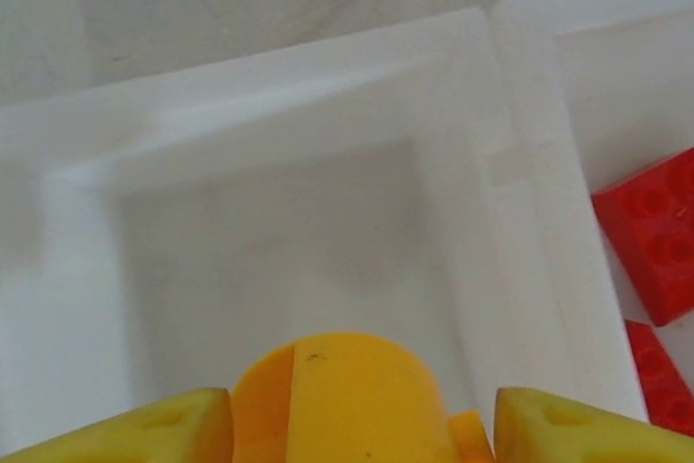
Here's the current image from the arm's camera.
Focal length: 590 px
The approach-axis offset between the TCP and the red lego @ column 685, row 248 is 8.3 cm.
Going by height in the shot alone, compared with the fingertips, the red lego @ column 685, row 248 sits higher.
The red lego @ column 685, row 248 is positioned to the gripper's right.
